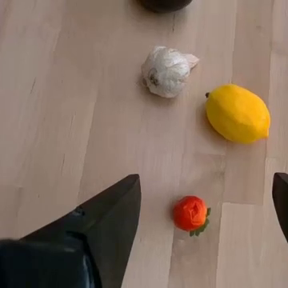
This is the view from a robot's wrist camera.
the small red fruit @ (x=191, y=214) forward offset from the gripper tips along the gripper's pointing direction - 97 mm
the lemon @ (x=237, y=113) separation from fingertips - 147 mm
